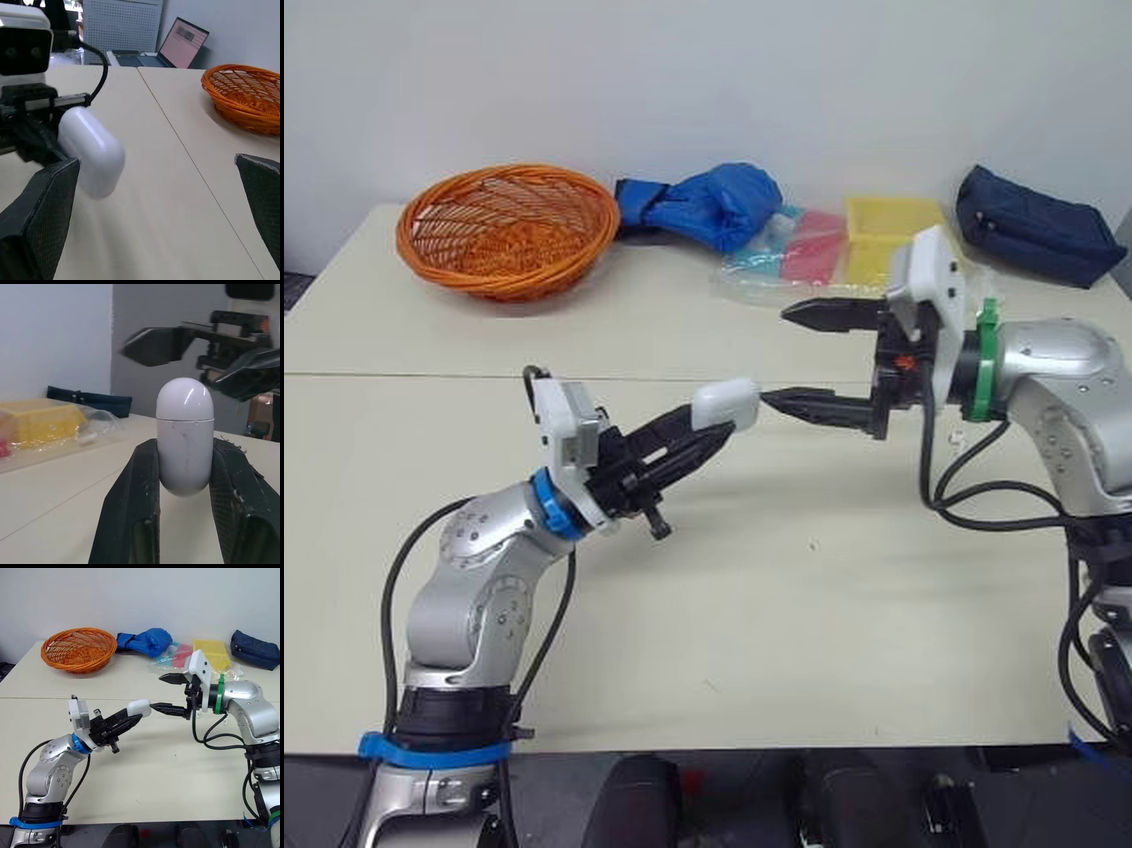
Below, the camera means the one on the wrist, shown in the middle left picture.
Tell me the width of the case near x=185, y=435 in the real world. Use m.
0.020 metres
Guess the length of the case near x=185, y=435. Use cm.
4.3 centimetres
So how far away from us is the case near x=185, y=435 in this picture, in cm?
8.0 centimetres
